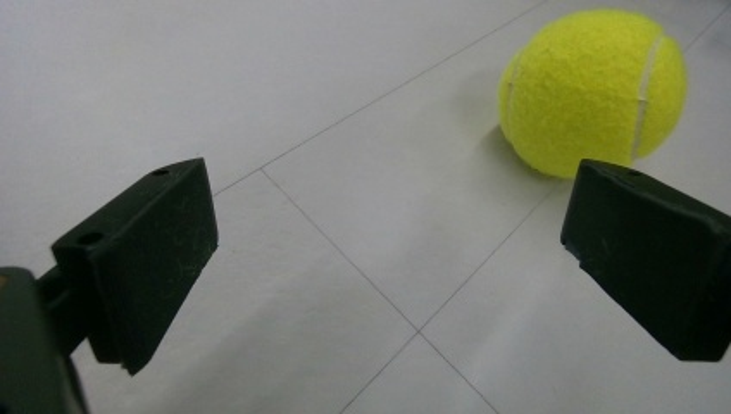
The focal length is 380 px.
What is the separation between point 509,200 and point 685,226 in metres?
0.10

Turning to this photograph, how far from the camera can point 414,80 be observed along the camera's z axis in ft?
0.66

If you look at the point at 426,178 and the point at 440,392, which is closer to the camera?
the point at 440,392

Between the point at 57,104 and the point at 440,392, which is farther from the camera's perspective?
the point at 57,104

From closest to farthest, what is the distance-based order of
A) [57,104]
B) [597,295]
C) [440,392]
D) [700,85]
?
1. [440,392]
2. [597,295]
3. [57,104]
4. [700,85]

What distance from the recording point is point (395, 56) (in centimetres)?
21.2

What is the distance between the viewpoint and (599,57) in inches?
5.00

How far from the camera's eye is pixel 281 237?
0.14 metres

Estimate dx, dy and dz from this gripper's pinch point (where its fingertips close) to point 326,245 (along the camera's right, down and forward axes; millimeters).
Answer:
(-19, 19, 36)

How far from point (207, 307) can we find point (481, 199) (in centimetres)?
11.7

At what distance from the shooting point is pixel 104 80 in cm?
18.2

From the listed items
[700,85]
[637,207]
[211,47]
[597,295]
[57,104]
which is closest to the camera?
[637,207]

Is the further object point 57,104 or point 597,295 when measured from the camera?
point 57,104

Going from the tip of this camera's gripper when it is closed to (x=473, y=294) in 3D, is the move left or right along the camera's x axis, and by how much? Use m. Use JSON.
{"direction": "right", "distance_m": 0.035}

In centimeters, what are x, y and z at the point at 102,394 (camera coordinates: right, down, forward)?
(-7.9, 5.6, 11.2)

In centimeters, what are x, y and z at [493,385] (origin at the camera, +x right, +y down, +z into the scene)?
(4.2, 5.9, 12.3)

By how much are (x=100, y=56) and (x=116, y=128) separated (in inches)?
2.18

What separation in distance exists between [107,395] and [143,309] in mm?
70

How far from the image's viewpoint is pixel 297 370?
12.0 centimetres

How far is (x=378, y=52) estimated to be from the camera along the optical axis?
0.695ft

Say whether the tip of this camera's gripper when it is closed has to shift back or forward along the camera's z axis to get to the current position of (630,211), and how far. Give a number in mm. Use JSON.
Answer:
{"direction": "back", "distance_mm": 33}

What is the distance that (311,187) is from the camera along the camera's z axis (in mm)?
157

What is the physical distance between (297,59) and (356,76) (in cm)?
3.4

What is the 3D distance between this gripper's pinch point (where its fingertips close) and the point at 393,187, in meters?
0.05

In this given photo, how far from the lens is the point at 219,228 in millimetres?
144

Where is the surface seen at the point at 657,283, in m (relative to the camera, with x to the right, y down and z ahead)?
(0.054, 0.014, 0.069)

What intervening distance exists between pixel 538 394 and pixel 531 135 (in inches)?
3.69
